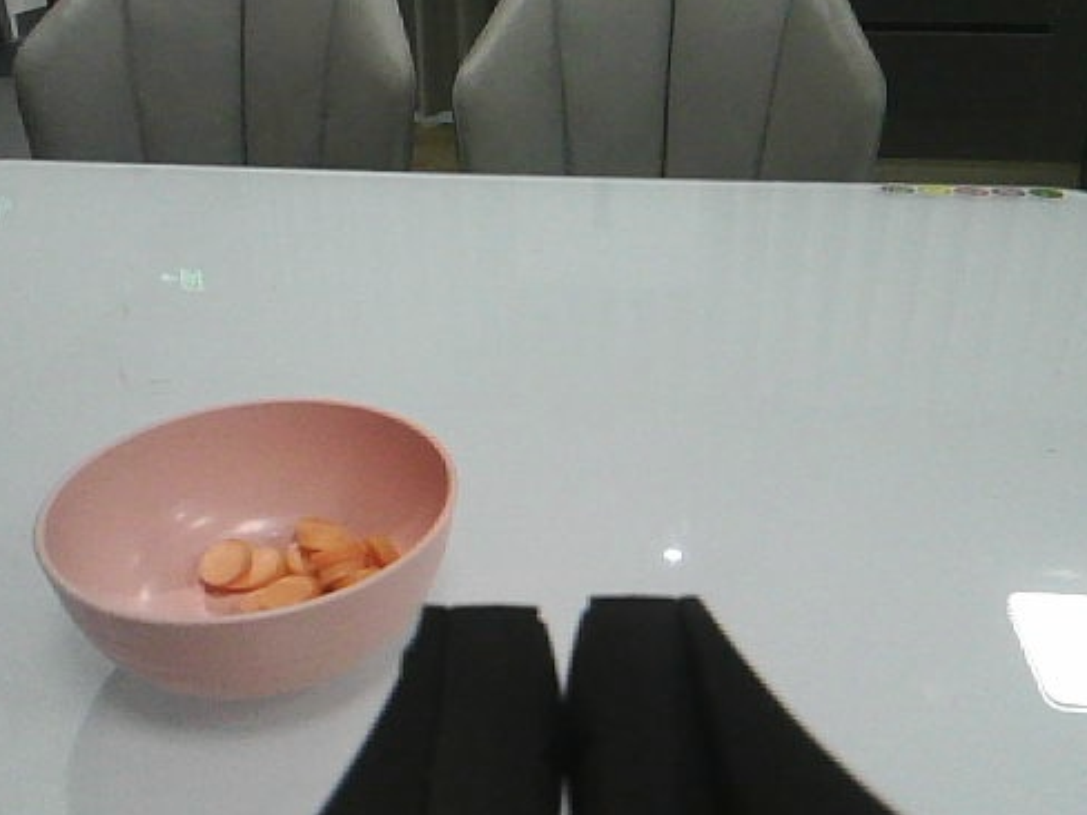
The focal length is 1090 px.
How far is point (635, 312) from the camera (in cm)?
65.5
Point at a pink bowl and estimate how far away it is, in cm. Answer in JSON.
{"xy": [125, 526], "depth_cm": 39.3}
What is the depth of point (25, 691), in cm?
36.6
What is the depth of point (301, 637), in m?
0.323
